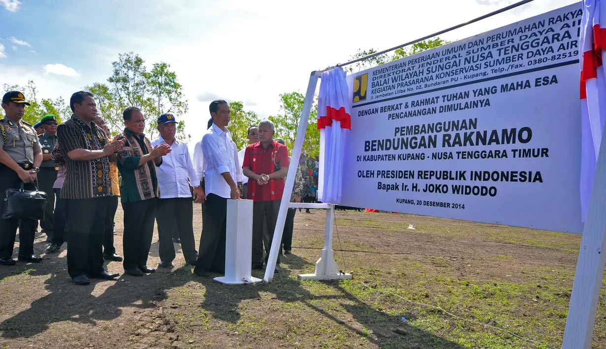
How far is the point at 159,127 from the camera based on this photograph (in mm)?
5988

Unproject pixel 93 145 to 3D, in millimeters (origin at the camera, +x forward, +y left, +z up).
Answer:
(4789, 2174, 304)

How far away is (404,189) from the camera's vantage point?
4.32 metres

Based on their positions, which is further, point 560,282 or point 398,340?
point 560,282

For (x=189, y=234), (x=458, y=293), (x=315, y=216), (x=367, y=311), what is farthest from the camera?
(x=315, y=216)

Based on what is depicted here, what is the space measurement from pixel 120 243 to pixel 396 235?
18.9ft

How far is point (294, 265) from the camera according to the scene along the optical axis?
617 centimetres

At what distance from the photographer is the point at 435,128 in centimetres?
403

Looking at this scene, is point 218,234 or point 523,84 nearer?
point 523,84

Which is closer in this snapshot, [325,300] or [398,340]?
[398,340]

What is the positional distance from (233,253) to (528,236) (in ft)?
31.7

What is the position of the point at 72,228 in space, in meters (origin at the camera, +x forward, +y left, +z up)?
(4.70, 2.35, -0.55)

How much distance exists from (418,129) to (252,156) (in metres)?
2.41

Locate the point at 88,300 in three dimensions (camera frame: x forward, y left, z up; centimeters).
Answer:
(412, 192, -113)

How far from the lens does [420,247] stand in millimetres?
8477

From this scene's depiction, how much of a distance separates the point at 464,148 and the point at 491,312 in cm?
155

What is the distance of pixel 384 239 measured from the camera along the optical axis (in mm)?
9375

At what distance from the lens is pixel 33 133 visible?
5961 mm

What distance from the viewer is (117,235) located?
28.0 ft

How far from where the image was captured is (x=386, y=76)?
15.4ft

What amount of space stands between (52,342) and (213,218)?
2488mm

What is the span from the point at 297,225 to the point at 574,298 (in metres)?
9.80

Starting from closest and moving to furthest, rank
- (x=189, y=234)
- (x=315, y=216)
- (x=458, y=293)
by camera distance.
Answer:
(x=458, y=293), (x=189, y=234), (x=315, y=216)
